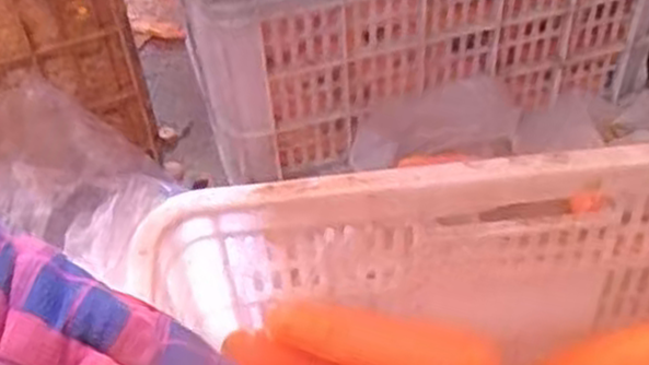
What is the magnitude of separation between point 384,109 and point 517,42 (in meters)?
0.158

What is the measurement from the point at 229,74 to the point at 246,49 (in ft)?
0.114

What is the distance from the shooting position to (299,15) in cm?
81.6

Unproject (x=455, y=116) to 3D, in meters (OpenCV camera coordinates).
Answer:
(0.141, -0.070, 0.937)

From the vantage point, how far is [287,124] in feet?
2.994

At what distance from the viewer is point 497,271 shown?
2.145 ft

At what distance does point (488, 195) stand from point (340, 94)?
341mm

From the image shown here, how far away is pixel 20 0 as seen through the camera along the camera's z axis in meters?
0.798

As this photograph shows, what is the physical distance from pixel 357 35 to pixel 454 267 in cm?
30.4

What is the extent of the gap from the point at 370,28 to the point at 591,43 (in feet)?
0.896

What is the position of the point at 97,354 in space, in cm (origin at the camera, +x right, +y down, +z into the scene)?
(-7.3, 5.5, 27.2)

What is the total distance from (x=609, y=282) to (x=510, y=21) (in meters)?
0.341

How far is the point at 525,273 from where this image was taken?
661mm

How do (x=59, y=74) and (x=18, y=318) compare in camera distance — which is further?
(x=59, y=74)

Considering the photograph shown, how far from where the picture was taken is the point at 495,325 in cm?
69.5

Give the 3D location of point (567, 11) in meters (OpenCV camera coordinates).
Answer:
(0.255, -0.179, 0.926)

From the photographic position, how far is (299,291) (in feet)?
2.136

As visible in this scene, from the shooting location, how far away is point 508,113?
0.936m

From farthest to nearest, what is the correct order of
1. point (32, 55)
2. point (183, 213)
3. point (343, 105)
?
point (343, 105) > point (32, 55) > point (183, 213)

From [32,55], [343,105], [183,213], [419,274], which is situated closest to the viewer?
[183,213]

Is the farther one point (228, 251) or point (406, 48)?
point (406, 48)

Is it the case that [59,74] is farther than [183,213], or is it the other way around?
[59,74]

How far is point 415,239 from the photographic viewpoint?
61.5 centimetres
